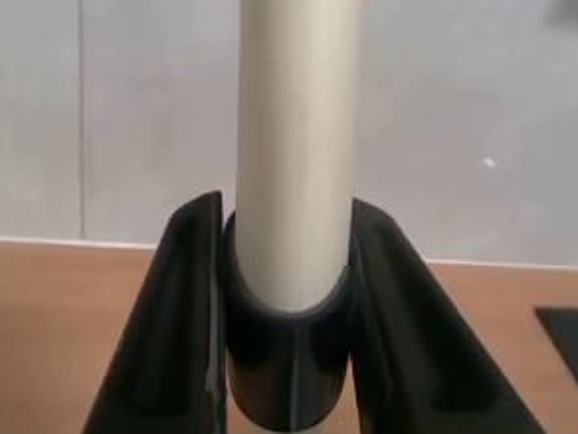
(1) Which is nearer to the camera, would you say: the spot at (x=92, y=179) or the spot at (x=464, y=240)? Tell me briefly.
Solution: The spot at (x=92, y=179), by the look of it.
(2) Please tell me the depth of the spot at (x=523, y=274) as seen from the camera. No need to be exact. Tell me briefly.
Solution: 31 in from the camera.
(3) The spot at (x=569, y=195) and the spot at (x=99, y=42): which of them is farther from the lens? Tell me briefly.
Solution: The spot at (x=569, y=195) is the more distant one.
(4) From this vantage point, how far off is the spot at (x=460, y=48)? No need to be exact. Tell me briefly.
Solution: About 23 in.
(5) Find the distance between the spot at (x=464, y=240) and the spot at (x=99, y=42). No need to be exact. Tell me briefly.
Solution: Around 18 in.
